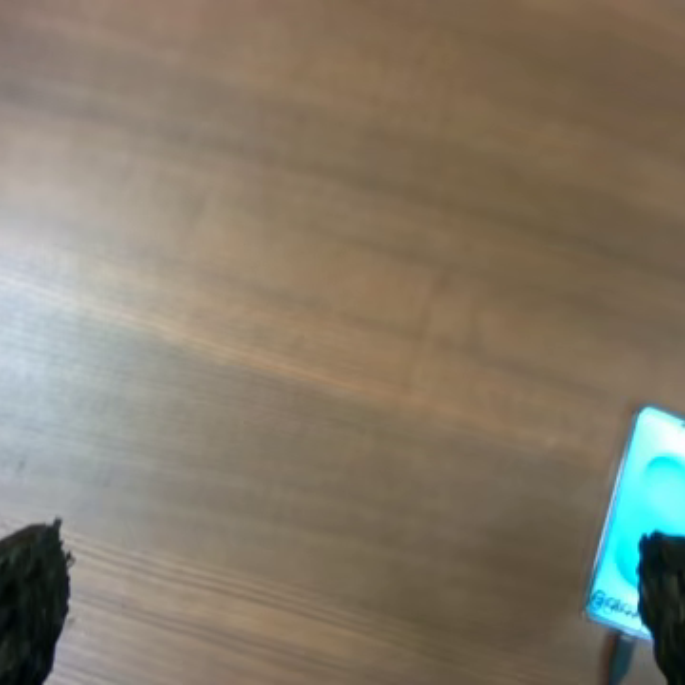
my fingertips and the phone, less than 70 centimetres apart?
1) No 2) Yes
2)
